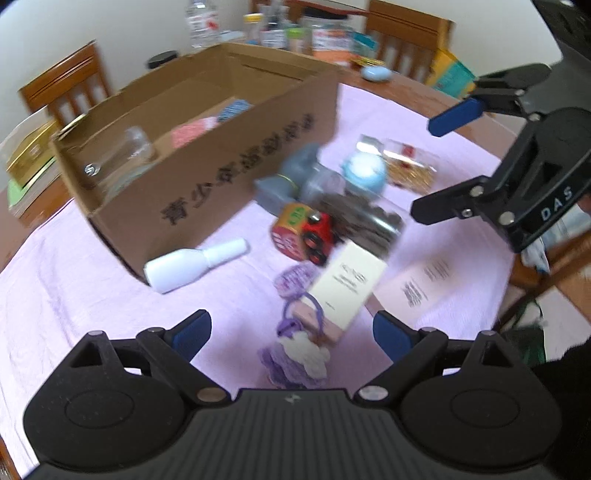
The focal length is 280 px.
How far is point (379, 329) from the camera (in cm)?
12.4
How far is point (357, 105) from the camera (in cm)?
39.4
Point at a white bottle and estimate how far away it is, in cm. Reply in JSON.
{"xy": [192, 264], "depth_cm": 22.4}
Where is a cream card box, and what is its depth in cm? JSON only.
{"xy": [347, 284], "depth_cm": 20.8}
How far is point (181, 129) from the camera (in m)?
0.308
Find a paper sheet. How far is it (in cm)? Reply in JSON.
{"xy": [421, 284], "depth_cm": 20.0}
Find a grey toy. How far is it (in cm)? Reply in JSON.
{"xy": [284, 181], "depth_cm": 24.8}
